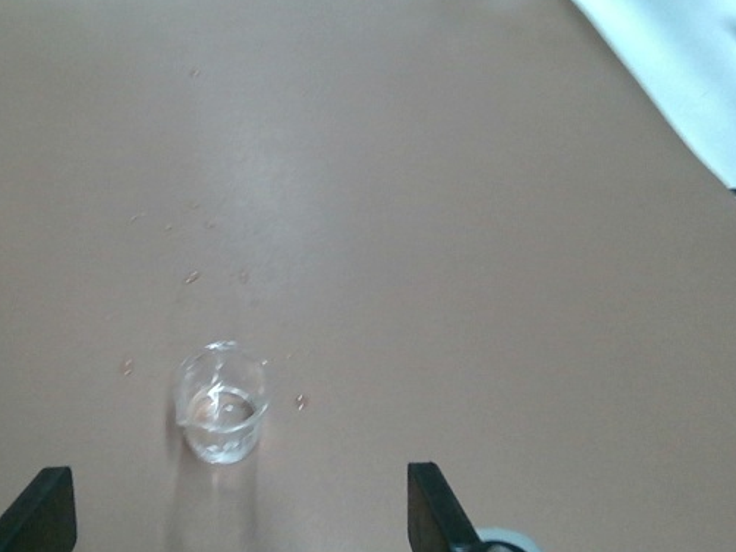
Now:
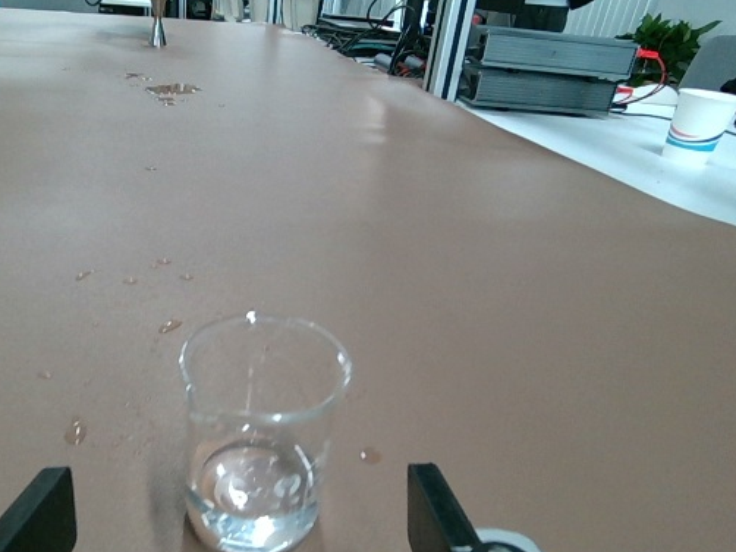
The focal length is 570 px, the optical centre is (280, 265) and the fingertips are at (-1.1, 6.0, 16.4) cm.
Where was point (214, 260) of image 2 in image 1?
[238, 206]
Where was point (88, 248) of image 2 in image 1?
[135, 186]
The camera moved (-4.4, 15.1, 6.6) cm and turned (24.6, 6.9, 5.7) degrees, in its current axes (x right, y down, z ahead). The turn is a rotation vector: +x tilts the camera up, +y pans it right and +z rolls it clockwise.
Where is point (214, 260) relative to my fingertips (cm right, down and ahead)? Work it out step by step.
Match in image 1: (238, 206)
Lens distortion: small
With the camera's turn undone = (238, 206) rotated by (-24.6, -6.9, -5.7) degrees = (170, 468)
Shift in y = 468 - 260 = 208 px
Pixels from centre = 468 - 265 = 203 px
Depth = (focal length * move down - pixels from centre * move ahead) / shift = (570 * 15.1 - 203 * 6.6) / 208 = (8607 - 1339.8) / 208 = 7267.2 / 208 = 34.9 cm
Right of the camera = (x - centre x) * depth / focal length = (214 - 280) * 34.9 / 570 = -4.0 cm
Down from the camera = (y - centre y) * depth / focal length = (260 - 265) * 34.9 / 570 = -0.3 cm
From the fingertips = (right, down, depth) - fingertips = (-4.0, -0.3, 34.9) - (-1.1, 6.0, 16.4) = (-2.9, -6.3, 18.5) cm
Between the fingers? no
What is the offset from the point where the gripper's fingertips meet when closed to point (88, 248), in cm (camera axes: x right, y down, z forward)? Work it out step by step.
Match in image 1: (135, 186)
Lens distortion: small
With the camera's turn undone = (135, 186) rotated by (-24.6, -6.9, -5.7) degrees = (56, 458)
Shift in y = 458 - 248 = 210 px
Pixels from centre = 458 - 265 = 193 px
Depth = (focal length * move down - pixels from centre * move ahead) / shift = (570 * 15.1 - 193 * 6.6) / 210 = (8607 - 1273.8) / 210 = 7333.2 / 210 = 34.9 cm
Right of the camera = (x - centre x) * depth / focal length = (88 - 280) * 34.9 / 570 = -11.8 cm
Down from the camera = (y - centre y) * depth / focal length = (248 - 265) * 34.9 / 570 = -1.0 cm
From the fingertips = (right, down, depth) - fingertips = (-11.8, -1.0, 34.9) - (-1.1, 6.0, 16.4) = (-10.7, -7.0, 18.5) cm
Between the fingers? no
